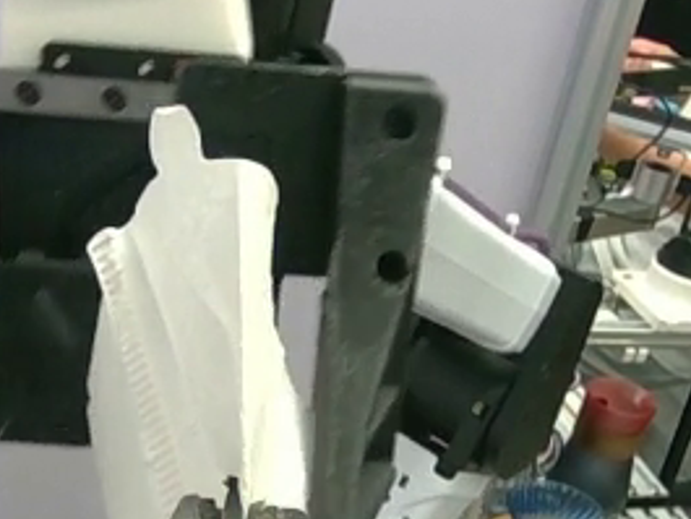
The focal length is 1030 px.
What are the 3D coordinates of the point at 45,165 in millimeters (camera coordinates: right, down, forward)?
(-72, -22, 244)

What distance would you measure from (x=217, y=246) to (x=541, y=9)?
67.5 centimetres

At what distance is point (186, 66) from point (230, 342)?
9.6 cm

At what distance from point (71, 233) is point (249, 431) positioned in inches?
4.81

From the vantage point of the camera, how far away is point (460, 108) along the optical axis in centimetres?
80.9

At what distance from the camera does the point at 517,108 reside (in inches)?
32.36

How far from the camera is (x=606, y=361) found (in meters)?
1.487

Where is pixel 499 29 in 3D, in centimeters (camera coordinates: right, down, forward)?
(11.1, -16.6, 79.0)

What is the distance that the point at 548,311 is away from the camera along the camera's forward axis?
0.557 m

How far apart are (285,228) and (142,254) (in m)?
0.077

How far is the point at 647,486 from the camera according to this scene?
117.8 cm

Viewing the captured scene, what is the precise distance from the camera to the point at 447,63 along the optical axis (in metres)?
0.790

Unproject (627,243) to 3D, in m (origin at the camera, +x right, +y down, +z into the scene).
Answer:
(0.414, -0.019, 1.565)

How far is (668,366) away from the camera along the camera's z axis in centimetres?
158.1

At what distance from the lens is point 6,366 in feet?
0.821

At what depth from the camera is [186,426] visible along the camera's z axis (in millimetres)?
155
